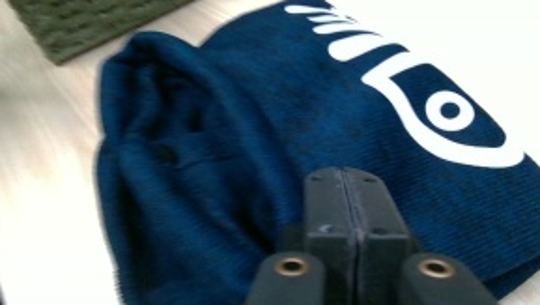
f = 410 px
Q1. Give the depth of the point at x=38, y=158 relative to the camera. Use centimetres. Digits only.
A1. 28.5

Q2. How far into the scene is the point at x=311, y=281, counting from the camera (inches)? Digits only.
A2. 2.6

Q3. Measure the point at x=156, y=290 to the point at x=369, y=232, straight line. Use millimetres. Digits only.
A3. 116

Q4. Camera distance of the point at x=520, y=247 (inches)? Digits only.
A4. 5.3

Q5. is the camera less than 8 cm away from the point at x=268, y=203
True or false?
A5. false

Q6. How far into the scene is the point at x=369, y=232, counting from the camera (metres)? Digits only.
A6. 0.076

